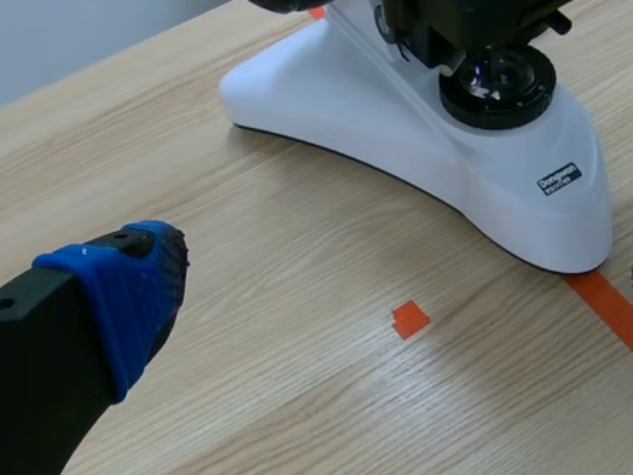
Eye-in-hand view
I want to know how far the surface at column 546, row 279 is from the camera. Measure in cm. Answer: Approximately 32.3 centimeters.
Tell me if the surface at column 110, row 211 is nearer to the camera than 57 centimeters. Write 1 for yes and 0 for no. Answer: 1
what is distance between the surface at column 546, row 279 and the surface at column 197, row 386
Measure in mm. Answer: Roughly 217 millimeters in a straight line.
